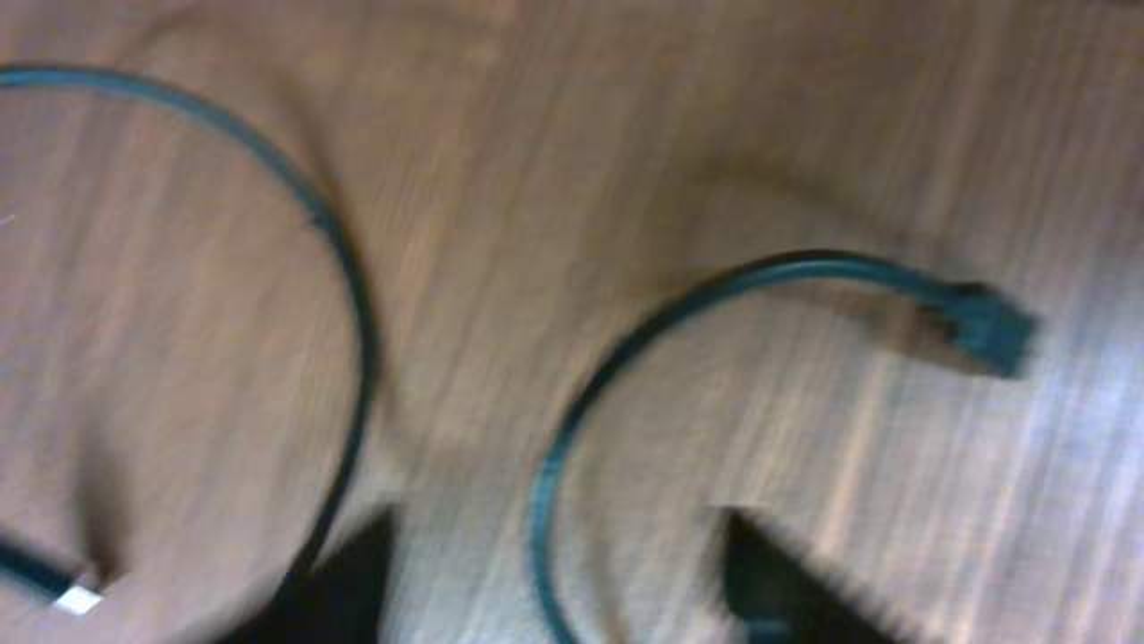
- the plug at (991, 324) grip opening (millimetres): 20
